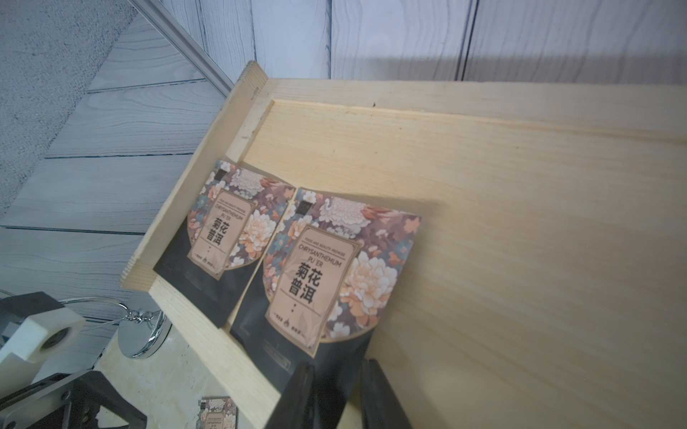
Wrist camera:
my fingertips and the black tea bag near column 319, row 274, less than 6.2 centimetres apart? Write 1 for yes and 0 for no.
1
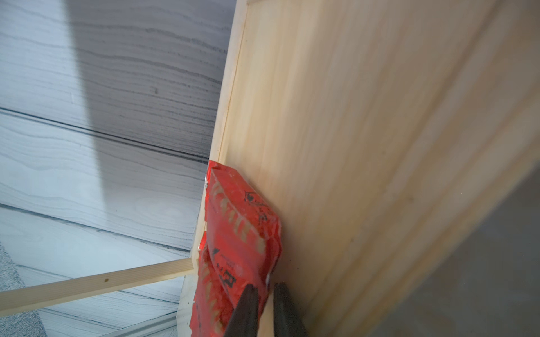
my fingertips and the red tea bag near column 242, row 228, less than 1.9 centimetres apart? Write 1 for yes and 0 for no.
0
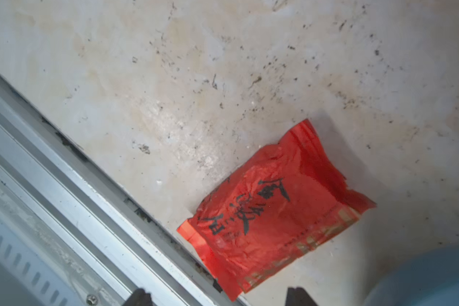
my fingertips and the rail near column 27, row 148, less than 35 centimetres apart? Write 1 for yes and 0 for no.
1
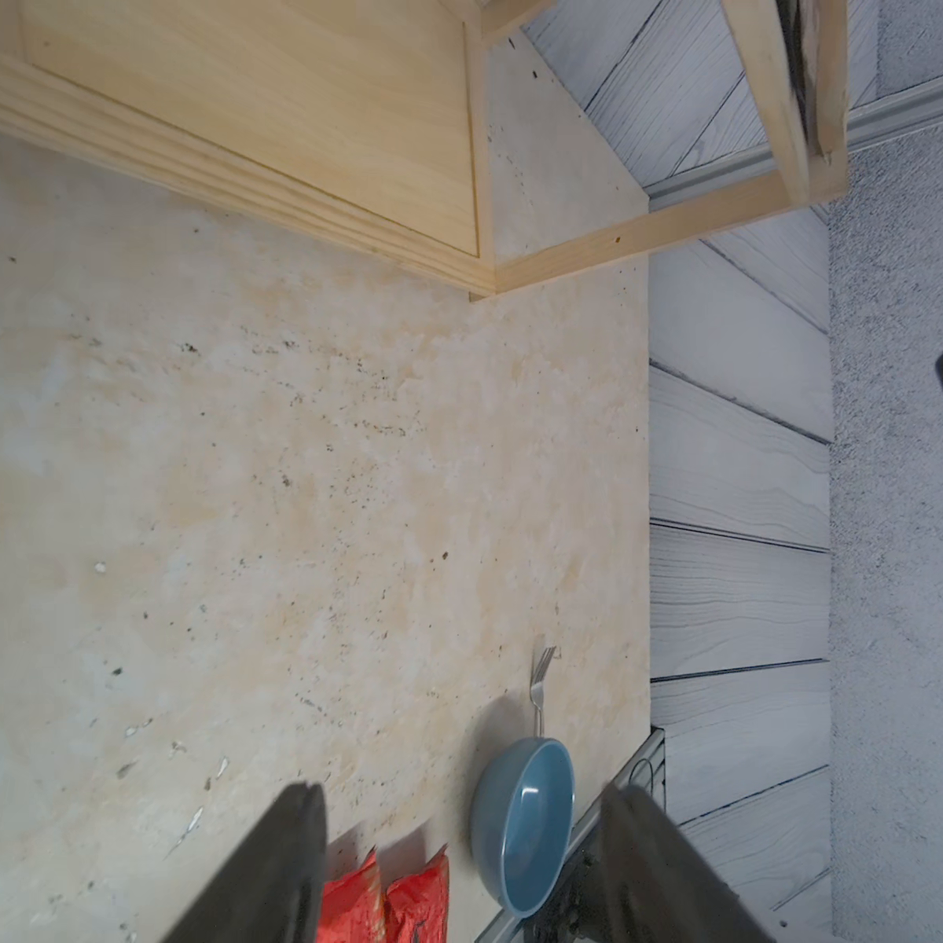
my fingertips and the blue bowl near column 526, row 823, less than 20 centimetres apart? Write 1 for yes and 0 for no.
0
